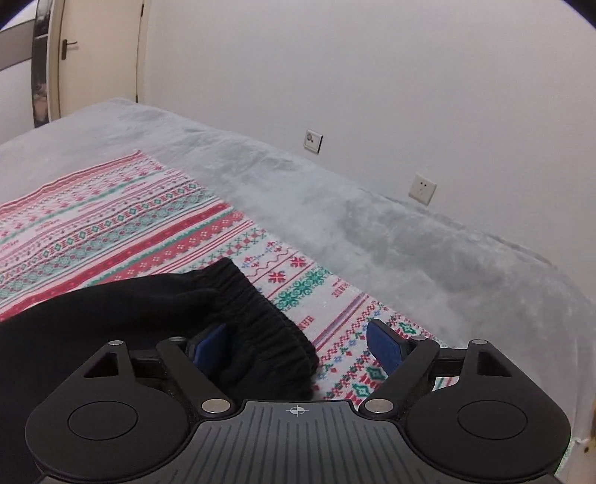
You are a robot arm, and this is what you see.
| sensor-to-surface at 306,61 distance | 97.1 cm |
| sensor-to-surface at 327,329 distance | 20.7 cm |
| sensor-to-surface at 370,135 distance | 98.5 cm |
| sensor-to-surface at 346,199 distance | 35.9 cm |
